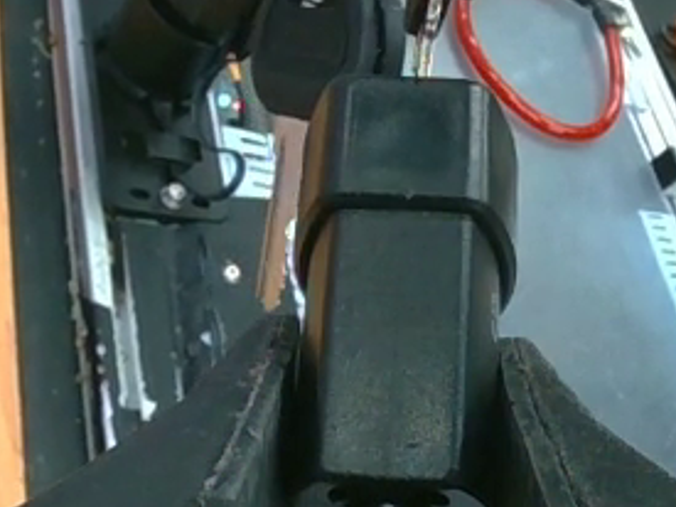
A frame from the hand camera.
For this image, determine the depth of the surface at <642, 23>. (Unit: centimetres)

It's roughly 104.4 cm from the lens.

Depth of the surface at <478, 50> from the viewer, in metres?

Around 0.805 m.

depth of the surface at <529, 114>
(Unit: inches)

The surface at <529, 114> sits about 31.5 in away.

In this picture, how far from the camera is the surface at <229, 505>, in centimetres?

8.4 cm, roughly.

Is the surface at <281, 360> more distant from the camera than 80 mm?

yep

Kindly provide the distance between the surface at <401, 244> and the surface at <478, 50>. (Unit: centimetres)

The distance is about 71.2 cm.

